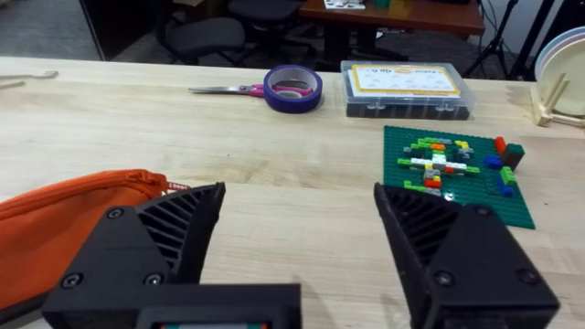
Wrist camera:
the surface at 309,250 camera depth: 34 centimeters.
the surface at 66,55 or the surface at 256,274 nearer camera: The surface at 256,274.
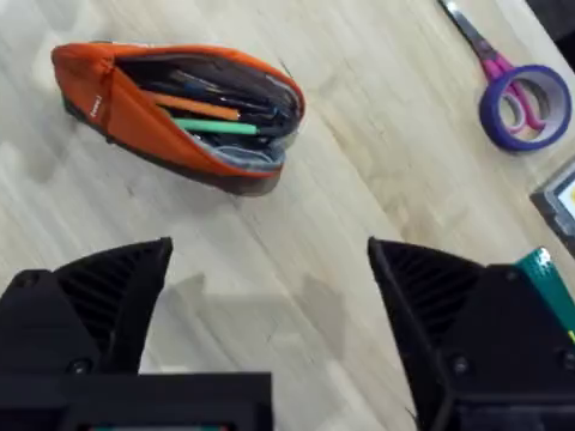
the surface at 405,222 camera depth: 50 centimeters.
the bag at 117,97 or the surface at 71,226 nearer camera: The bag at 117,97.
